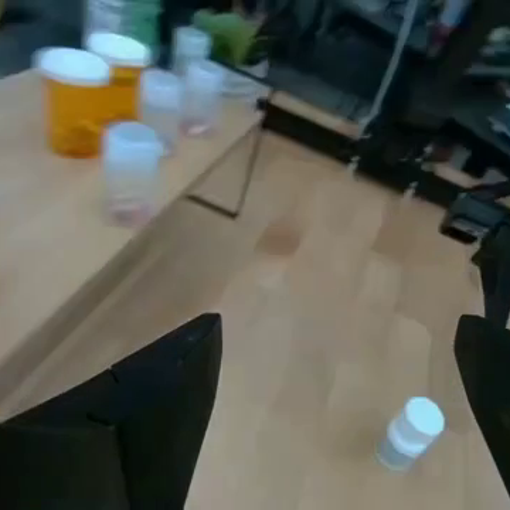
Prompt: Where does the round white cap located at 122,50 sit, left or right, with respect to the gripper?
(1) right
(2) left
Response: 2

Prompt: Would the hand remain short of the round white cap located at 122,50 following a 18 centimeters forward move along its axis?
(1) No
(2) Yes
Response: 2

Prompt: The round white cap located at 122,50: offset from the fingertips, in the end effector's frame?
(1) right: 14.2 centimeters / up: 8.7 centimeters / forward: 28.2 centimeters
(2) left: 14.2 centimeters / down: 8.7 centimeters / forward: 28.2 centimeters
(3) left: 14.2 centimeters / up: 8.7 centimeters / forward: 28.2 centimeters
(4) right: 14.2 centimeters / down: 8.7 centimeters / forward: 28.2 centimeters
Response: 3

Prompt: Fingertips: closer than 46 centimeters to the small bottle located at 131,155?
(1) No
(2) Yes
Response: 2

